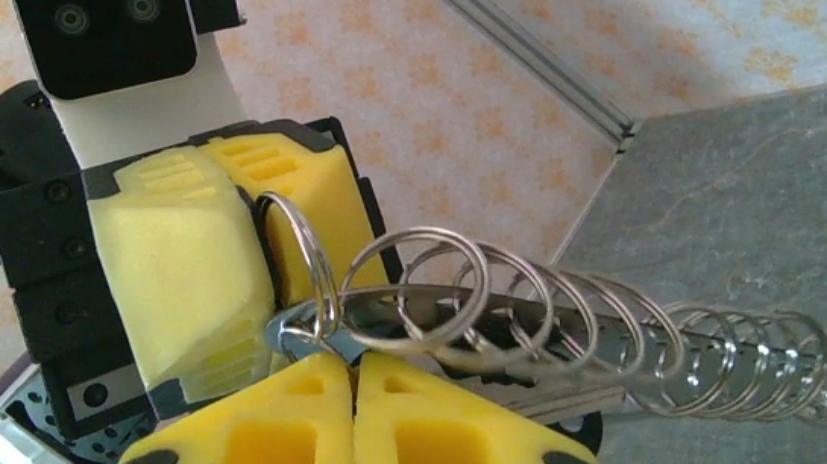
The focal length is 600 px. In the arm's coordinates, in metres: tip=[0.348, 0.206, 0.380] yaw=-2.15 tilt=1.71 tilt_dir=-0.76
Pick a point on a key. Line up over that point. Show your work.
Key: at (305, 323)
Going straight down, the gripper lands at: (362, 384)
Error right in the picture ≈ 0.002 m
Error up in the picture ≈ 0.000 m
Picture right, in the arm's axes = (cos(yaw), sin(yaw)) = (cos(-2.15), sin(-2.15)) = (-0.547, -0.837)
Picture up, in the arm's axes = (-sin(yaw), cos(yaw)) = (0.837, -0.547)
Move = error right · picture right + error up · picture up = 0.002 · (-0.547, -0.837) + 0.000 · (0.837, -0.547) = (-0.001, -0.002) m
New position = tip + move = (0.348, 0.206) + (-0.001, -0.002) = (0.347, 0.204) m
Distance to move = √((-0.001)² + (-0.002)²) = 0.002 m
Lined up before moving (within 0.02 m)? 0.002 < 0.02, so yes
